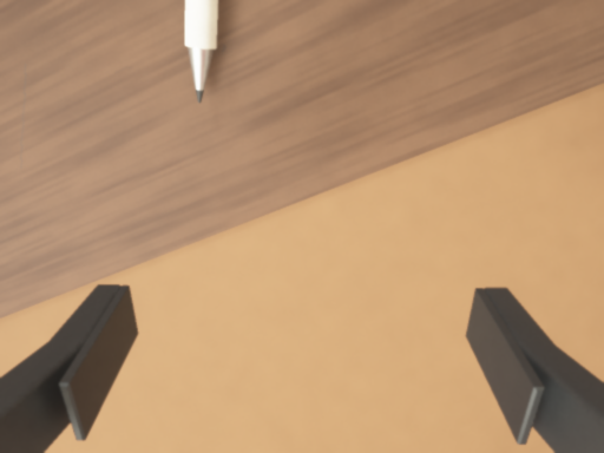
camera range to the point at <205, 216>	19.2 centimeters.
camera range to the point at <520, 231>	19.1 centimeters.
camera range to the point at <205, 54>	15.5 centimeters.
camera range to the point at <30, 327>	22.3 centimeters.
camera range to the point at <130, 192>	18.8 centimeters.
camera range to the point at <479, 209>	18.7 centimeters.
